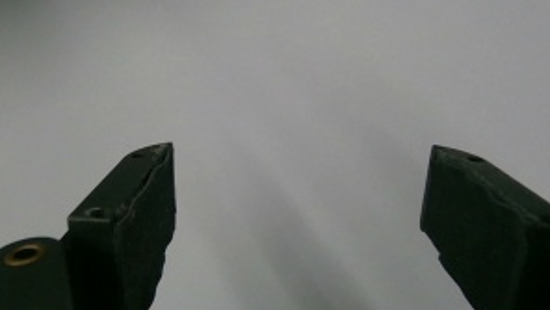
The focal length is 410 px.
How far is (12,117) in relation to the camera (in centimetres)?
23.1

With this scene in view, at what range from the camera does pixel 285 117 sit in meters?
0.209

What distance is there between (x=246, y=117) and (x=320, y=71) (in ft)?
0.162

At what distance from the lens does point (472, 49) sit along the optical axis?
0.218 meters

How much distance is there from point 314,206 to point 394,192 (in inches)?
1.41

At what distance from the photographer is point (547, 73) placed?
205 mm

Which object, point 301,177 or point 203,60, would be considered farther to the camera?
point 203,60

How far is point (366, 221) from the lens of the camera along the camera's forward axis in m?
0.176

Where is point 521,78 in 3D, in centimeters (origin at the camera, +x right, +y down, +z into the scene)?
(12.3, -3.8, 20.5)

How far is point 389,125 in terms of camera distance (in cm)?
19.9

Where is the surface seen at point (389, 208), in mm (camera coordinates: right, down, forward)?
(49, 23, 178)

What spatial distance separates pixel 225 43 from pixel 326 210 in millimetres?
123

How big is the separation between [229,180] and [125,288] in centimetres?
12.3

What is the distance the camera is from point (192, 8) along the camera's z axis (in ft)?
0.864

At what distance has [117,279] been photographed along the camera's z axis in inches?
2.74

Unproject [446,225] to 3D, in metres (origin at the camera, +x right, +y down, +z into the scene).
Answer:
(0.039, 0.016, 0.093)

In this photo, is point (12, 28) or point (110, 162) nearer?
point (110, 162)

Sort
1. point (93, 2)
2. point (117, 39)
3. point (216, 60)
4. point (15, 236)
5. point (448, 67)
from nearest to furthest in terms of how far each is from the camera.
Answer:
point (15, 236) < point (448, 67) < point (216, 60) < point (117, 39) < point (93, 2)

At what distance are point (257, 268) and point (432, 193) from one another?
92mm

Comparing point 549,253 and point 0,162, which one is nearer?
point 549,253

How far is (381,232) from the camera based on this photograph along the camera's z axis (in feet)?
0.566

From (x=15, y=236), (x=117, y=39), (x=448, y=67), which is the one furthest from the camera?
(x=117, y=39)

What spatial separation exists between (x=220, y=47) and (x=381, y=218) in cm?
13.8
